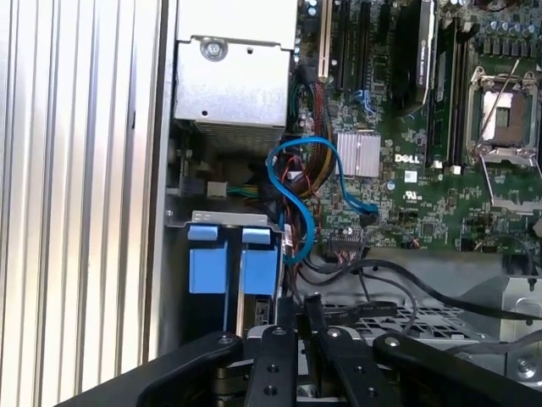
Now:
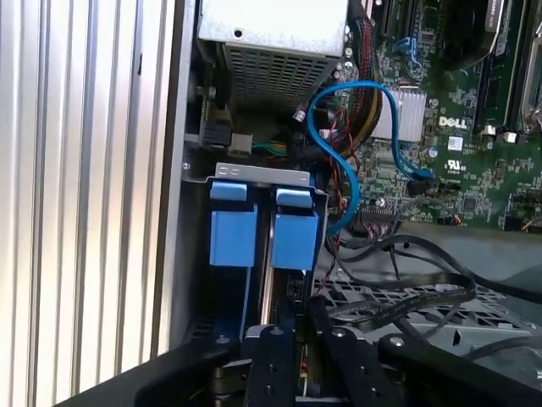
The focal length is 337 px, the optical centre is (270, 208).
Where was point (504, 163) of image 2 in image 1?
[455, 191]
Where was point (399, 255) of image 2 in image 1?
[367, 278]
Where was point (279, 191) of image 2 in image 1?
[244, 231]
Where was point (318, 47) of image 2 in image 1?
[266, 120]
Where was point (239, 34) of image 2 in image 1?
[205, 113]
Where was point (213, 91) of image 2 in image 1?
[190, 152]
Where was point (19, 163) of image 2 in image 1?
[29, 209]
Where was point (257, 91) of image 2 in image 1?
[229, 145]
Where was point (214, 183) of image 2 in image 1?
[191, 227]
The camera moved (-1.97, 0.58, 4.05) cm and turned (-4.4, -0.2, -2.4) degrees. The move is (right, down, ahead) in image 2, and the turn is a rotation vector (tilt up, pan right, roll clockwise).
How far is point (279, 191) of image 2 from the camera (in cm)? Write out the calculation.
In image 1: (244, 231)
Lens distortion: small
With the camera's turn undone = (244, 231) rotated by (4.4, 0.2, 2.4) degrees = (245, 204)
Disparity in x = 245 - 279 = -34 px
Pixels from centre = 245 - 270 = -25 px
Depth = (focal length × move right - pixels from centre × move ahead) / disparity = (337 × (-1.97) - (-25) × 4.05) / (-34) = (-663.89 - (-101.25)) / (-34) = -562.64 / (-34) = 16.5 cm
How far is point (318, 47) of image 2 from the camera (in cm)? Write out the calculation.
In image 1: (266, 120)
Lens distortion: small
With the camera's turn undone = (266, 120) rotated by (4.4, 0.2, 2.4) degrees = (271, 92)
Disparity in x = 271 - 318 = -47 px
Pixels from centre = 271 - 270 = 1 px
Depth = (focal length × move right - pixels from centre × move ahead) / disparity = (337 × (-1.97) - 1 × 4.05) / (-47) = (-663.89 - 4.05) / (-47) = -667.94 / (-47) = 14.2 cm
